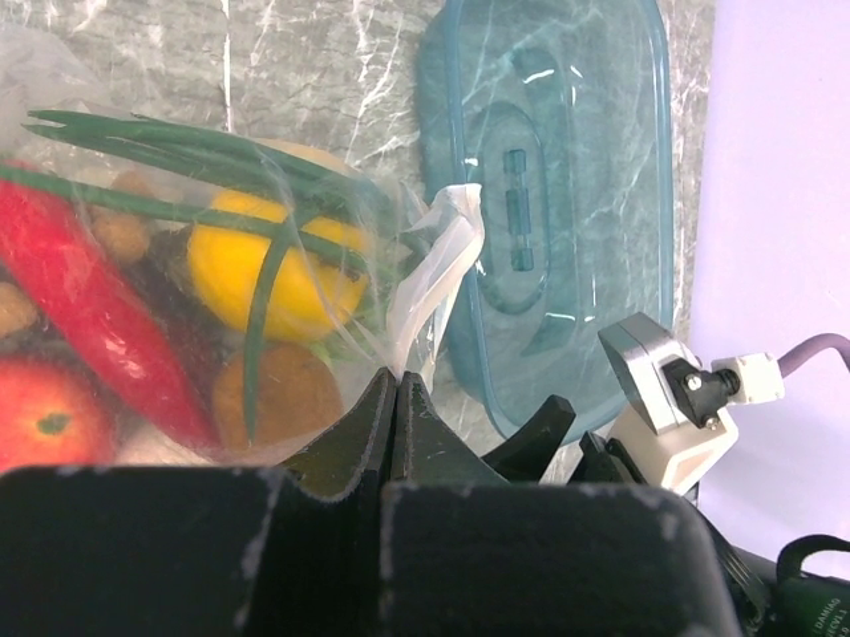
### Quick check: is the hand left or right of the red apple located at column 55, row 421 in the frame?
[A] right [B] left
A

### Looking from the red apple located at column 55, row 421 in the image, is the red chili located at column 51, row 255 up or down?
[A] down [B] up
B

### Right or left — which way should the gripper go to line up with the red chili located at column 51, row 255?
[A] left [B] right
A

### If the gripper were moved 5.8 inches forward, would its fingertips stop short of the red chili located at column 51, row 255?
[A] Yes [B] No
B

